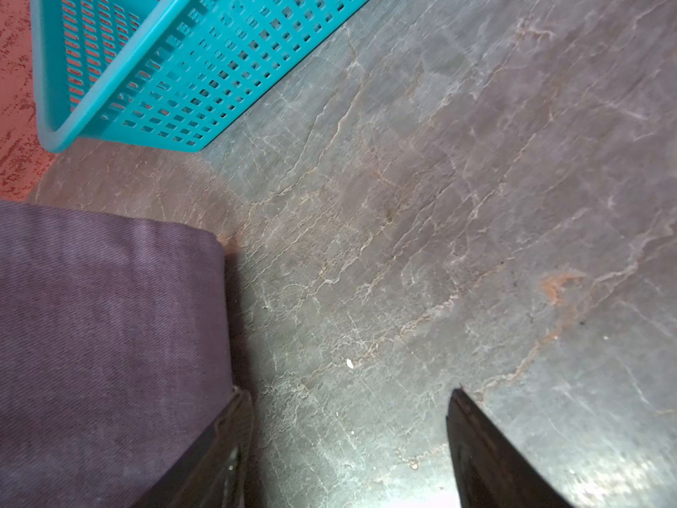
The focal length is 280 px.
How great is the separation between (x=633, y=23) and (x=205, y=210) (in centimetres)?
32.5

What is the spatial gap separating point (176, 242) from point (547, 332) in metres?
0.240

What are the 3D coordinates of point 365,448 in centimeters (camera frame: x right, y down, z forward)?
(1.8, 11.7, 18.6)

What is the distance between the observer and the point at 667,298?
0.130 meters

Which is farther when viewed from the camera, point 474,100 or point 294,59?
point 294,59

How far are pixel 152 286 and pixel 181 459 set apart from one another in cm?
15.1

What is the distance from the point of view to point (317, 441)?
0.660ft

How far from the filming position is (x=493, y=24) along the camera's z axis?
17.8cm

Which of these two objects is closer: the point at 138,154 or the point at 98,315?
the point at 98,315

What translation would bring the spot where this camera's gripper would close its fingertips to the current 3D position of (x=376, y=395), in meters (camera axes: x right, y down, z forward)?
(0.022, 0.036, 0.090)

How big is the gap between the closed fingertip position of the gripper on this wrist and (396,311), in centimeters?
9.7

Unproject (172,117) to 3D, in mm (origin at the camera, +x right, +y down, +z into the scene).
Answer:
(-133, -102, 230)

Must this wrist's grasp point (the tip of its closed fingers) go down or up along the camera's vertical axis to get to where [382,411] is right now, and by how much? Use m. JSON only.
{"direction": "down", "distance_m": 0.044}

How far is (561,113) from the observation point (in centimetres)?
15.6

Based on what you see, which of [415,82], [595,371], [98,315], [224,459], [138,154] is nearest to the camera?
[224,459]

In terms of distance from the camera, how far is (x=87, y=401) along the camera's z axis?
15.6 cm

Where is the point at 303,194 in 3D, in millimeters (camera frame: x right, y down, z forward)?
(-28, -45, 229)

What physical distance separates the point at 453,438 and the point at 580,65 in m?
0.193

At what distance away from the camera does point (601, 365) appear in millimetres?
138

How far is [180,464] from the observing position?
67mm

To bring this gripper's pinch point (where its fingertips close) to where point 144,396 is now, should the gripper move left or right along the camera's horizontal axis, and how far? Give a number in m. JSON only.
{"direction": "left", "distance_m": 0.118}

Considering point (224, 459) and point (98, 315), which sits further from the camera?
point (98, 315)

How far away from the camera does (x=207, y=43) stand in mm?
187

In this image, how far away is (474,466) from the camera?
77 mm

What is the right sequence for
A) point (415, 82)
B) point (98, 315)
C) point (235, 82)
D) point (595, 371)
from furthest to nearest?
point (235, 82) > point (415, 82) > point (98, 315) > point (595, 371)

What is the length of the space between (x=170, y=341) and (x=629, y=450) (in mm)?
255

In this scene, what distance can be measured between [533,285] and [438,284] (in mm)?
50
